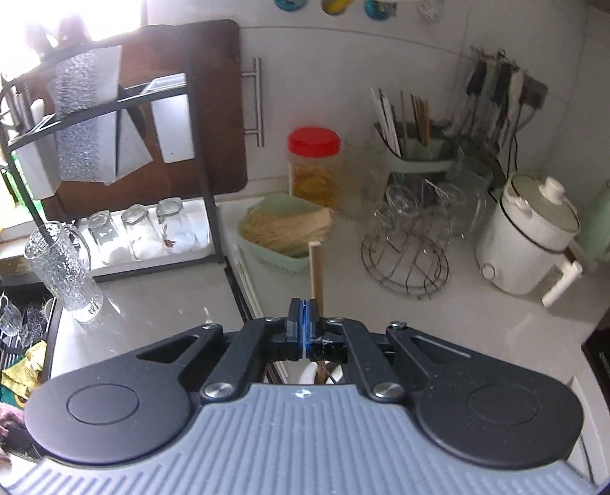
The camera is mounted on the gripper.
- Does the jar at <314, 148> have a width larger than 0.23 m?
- No
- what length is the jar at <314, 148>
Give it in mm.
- Roughly 143 mm
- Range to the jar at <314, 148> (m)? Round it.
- Roughly 0.47 m
